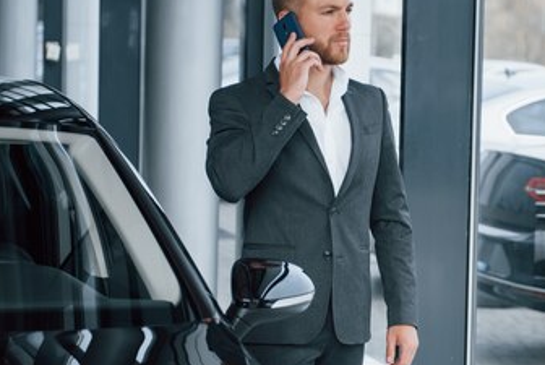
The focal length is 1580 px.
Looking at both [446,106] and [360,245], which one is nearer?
[360,245]

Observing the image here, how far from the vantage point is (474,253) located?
16.5ft

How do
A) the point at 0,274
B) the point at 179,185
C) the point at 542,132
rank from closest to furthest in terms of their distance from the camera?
1. the point at 0,274
2. the point at 542,132
3. the point at 179,185

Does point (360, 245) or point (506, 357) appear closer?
point (360, 245)

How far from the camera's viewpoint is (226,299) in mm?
7963

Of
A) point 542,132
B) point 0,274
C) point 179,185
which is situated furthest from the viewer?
point 179,185

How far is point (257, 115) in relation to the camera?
3.56 metres

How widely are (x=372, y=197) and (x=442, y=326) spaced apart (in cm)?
131

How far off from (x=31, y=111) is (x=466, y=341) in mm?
1983

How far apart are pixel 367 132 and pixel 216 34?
345 centimetres

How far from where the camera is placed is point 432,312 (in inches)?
193

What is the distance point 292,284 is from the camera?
10.5 feet

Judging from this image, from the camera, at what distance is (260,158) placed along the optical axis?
11.4 ft

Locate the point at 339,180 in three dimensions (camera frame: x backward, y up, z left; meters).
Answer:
(-3.61, 0.00, -0.15)

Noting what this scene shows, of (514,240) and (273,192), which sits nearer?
(273,192)

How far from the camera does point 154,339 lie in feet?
9.81

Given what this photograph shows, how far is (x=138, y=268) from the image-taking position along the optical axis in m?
3.28

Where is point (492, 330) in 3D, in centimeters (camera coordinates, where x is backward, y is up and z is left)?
(-498, -47, -70)

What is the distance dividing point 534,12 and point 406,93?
0.46 meters

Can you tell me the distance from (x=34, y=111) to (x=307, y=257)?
69 cm

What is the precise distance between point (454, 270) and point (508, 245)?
18 cm

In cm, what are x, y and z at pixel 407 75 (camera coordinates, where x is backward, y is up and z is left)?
(-484, 33, -42)

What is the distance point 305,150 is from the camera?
3573mm
